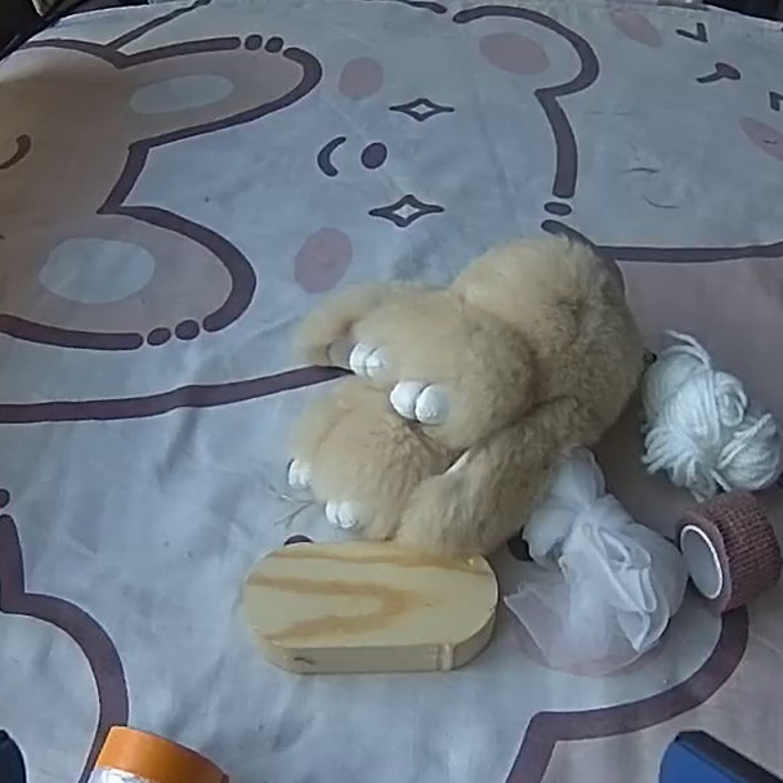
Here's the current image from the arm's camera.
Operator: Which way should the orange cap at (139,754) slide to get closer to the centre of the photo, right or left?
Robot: Right.
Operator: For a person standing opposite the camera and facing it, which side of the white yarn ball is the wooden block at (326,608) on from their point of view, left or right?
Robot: Right.
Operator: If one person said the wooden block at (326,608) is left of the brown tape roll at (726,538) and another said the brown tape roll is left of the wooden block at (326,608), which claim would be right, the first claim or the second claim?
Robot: The first claim.
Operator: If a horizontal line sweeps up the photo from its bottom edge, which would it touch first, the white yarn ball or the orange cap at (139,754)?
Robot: The orange cap.
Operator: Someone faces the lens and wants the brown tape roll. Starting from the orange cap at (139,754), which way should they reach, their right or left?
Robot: Left.
